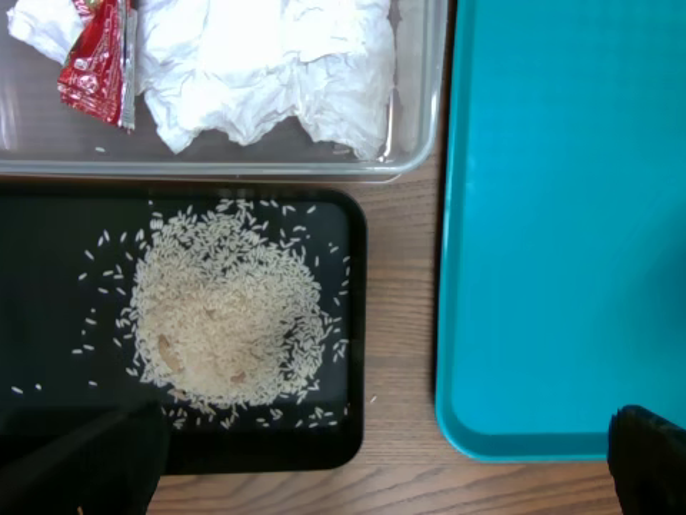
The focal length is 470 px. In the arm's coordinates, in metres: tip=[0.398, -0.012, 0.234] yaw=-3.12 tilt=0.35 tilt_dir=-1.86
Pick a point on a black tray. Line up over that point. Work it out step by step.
Black tray: pixel (32, 223)
Going straight down, the gripper lands at: (351, 264)
Error right in the image ≈ -0.210 m
Error up in the image ≈ 0.027 m
Image right, in the arm's axes = (cos(yaw), sin(yaw)) = (cos(-3.12), sin(-3.12)) = (-1.000, -0.022)
Image up, in the arm's axes = (-sin(yaw), cos(yaw)) = (0.022, -1.000)
Move = error right × image right + error up × image up = -0.210 × (-1.000, -0.022) + 0.027 × (0.022, -1.000) = (0.211, -0.022) m
Target = tip + move = (0.398, -0.012) + (0.211, -0.022) = (0.609, -0.034) m
Distance to move = √(0.211² + (-0.022)²) = 0.212 m
Lined up already (within 0.02 m)? 0.212 ≥ 0.02, so no
